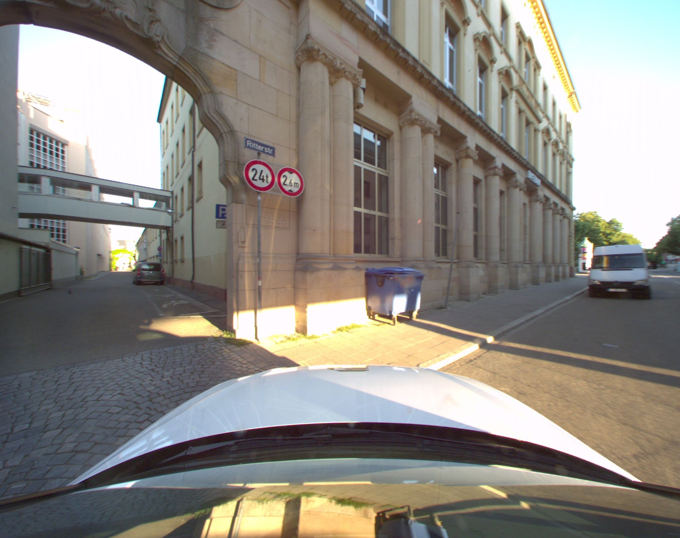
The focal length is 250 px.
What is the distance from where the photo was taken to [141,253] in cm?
4799

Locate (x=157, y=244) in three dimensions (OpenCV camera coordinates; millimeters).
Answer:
(-21001, -2525, 28478)

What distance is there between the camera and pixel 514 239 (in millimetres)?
14066

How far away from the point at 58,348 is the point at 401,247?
7.80 meters

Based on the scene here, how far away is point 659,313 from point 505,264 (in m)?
6.37

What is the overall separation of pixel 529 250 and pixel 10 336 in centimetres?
2250

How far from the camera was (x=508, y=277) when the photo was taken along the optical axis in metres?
13.8

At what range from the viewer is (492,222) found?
12.1 m

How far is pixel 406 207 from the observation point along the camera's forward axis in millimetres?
7787

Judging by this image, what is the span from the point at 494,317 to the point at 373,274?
3.83 metres

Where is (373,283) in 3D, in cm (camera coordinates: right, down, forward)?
(74, 39, 648)

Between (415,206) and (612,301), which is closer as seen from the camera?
(415,206)

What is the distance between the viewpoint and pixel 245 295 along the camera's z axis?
478 centimetres

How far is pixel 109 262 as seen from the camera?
79834 millimetres

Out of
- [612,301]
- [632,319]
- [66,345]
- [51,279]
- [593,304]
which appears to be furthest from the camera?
[51,279]

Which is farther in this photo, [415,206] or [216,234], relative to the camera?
[216,234]

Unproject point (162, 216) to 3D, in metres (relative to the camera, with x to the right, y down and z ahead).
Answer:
(-13.82, -3.82, 19.25)

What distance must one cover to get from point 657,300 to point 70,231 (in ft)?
154

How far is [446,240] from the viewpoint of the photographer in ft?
34.1

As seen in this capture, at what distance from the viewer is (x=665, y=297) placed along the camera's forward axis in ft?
37.3

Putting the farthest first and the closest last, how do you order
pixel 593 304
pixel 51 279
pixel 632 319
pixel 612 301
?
pixel 51 279 → pixel 612 301 → pixel 593 304 → pixel 632 319

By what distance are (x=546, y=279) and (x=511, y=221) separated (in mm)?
6841

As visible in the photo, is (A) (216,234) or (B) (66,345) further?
(A) (216,234)
